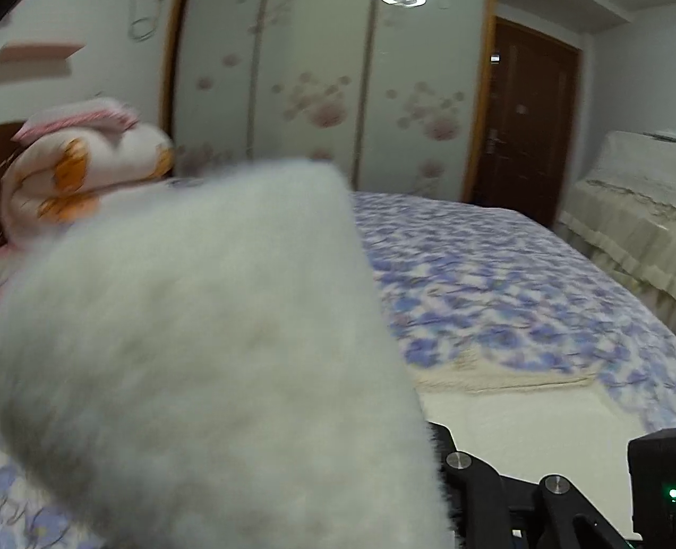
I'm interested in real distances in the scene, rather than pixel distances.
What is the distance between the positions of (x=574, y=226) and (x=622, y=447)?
1644mm

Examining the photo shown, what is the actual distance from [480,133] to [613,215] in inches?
39.00

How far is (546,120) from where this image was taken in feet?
7.145

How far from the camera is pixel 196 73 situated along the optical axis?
1793mm

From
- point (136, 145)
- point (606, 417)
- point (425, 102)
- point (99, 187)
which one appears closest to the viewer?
point (606, 417)

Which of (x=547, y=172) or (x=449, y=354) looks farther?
(x=547, y=172)

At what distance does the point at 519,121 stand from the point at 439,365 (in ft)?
8.875

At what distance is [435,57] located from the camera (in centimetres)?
163.1

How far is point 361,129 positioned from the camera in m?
1.893

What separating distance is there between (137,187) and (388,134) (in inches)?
57.34

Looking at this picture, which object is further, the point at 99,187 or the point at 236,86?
the point at 236,86

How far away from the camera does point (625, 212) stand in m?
1.060

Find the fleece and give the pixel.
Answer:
[204,380]

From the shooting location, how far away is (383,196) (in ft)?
4.459

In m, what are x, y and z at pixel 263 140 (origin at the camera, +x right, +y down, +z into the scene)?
(-0.490, -0.881, 1.978)

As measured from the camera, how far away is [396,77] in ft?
5.657

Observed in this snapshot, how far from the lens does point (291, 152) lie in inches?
78.55

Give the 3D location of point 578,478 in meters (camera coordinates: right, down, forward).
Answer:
(0.232, 0.190, 0.205)
